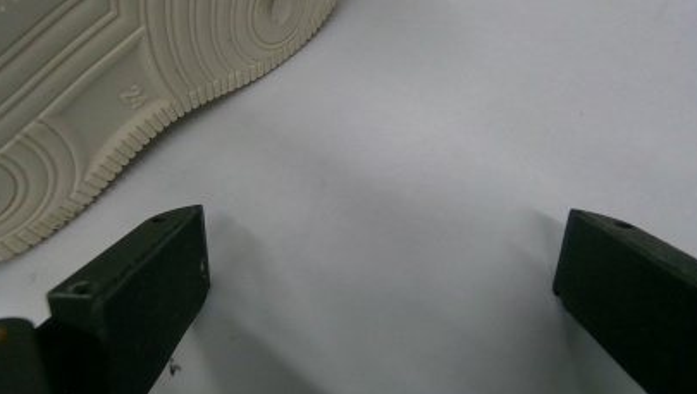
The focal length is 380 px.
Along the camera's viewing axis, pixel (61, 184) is 4 in out.
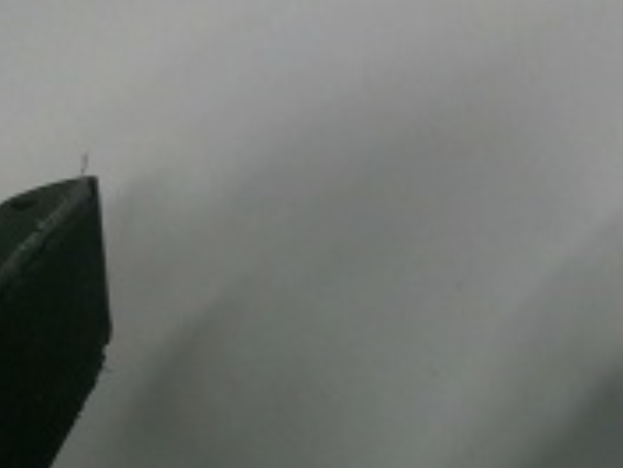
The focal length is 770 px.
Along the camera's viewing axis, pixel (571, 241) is 5 in out.
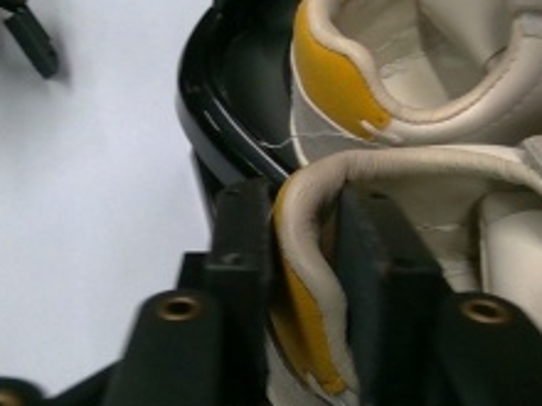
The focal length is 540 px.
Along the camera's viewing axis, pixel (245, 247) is 3 in out.
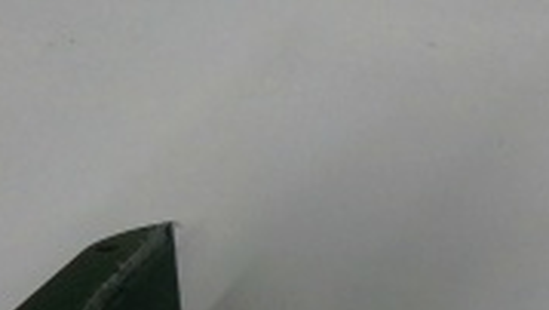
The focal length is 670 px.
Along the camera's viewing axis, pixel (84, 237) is 5 in out.
